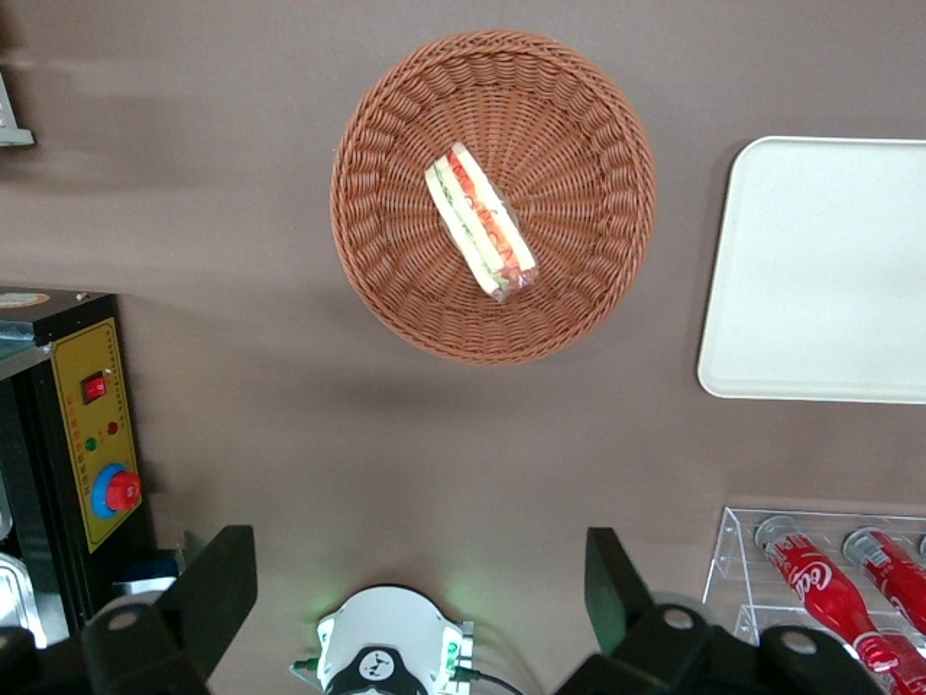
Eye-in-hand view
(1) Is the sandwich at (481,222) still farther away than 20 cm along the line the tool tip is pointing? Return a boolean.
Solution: True
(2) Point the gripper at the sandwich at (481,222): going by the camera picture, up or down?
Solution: Up.
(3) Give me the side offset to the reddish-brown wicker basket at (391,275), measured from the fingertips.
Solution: 6.1 cm left.
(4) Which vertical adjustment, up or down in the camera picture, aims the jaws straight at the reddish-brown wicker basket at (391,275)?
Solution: Up.
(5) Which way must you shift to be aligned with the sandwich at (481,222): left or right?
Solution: Right.
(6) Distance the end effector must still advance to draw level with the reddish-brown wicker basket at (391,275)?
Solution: Roughly 41.1 cm.
